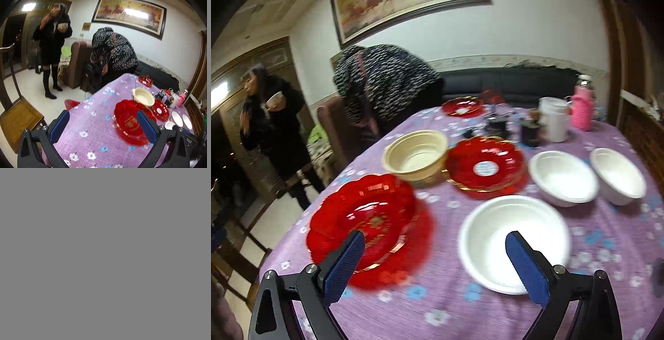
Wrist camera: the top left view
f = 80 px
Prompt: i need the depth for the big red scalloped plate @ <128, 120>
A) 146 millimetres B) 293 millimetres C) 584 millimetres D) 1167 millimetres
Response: B

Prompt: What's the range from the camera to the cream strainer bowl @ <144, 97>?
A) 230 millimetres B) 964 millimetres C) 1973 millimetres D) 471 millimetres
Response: D

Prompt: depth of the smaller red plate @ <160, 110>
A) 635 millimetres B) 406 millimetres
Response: B

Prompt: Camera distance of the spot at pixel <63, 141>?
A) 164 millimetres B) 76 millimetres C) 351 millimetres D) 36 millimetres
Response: A

